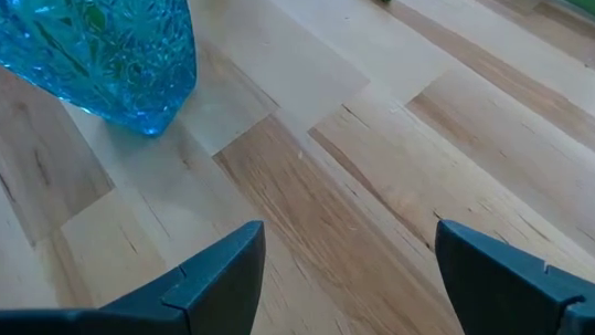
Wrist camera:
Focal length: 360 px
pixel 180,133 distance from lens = 19.1 cm.
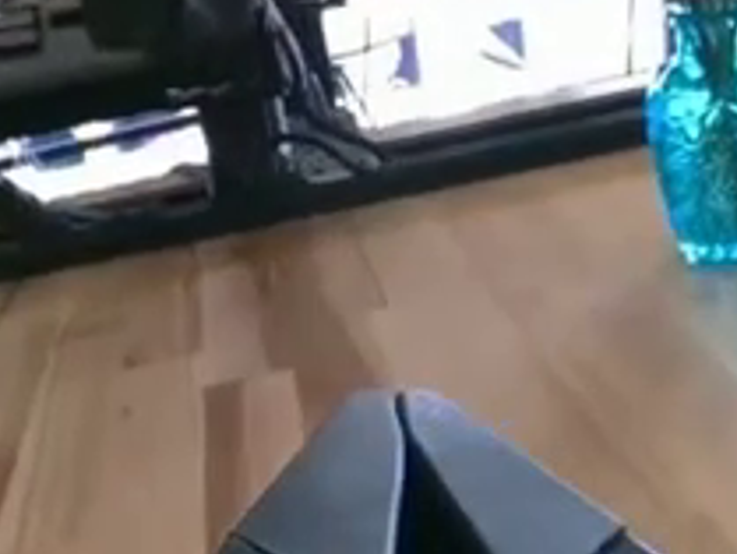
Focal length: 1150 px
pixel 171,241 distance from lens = 75.8 cm.
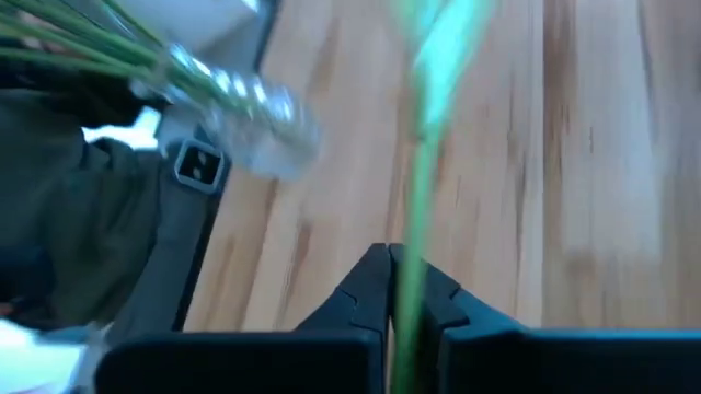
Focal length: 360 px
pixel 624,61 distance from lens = 17.5 cm.
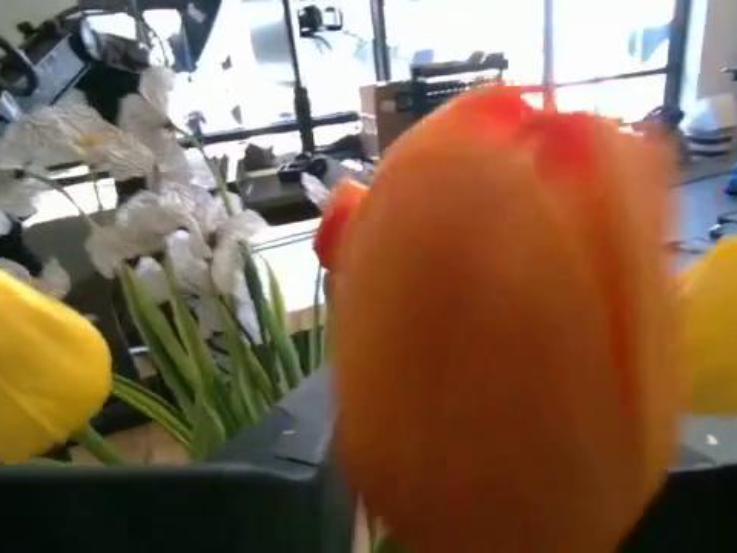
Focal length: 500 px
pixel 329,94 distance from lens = 346.5 cm.
